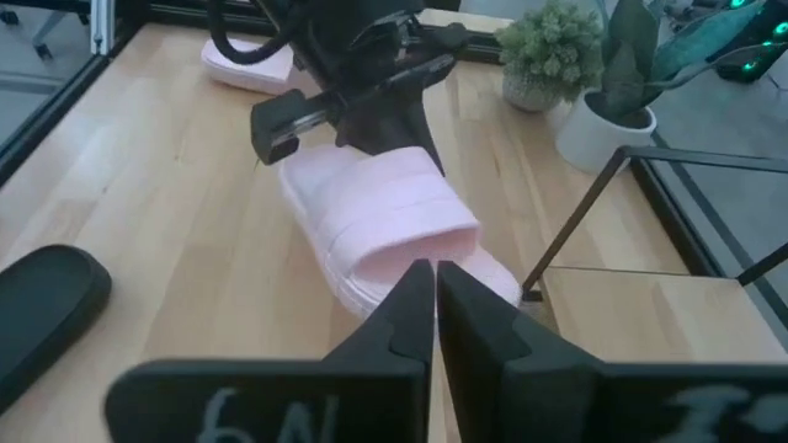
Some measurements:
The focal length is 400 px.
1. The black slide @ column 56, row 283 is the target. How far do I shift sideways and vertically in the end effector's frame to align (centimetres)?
The alignment correction needed for the black slide @ column 56, row 283 in the gripper's own frame is 26.8 cm to the left and 9.7 cm down.
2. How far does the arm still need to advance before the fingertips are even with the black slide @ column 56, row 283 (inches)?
6.8 in forward.
